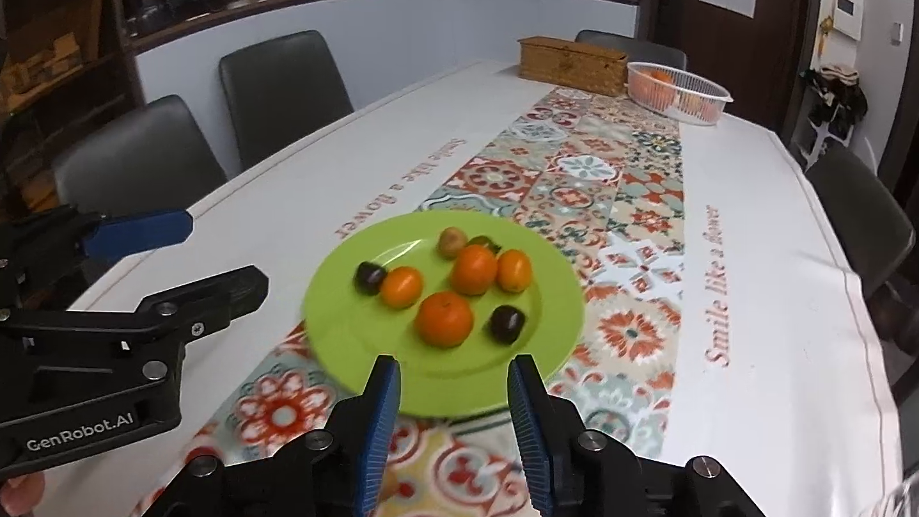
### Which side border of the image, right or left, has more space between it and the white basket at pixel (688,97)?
left

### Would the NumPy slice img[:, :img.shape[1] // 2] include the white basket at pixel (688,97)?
no

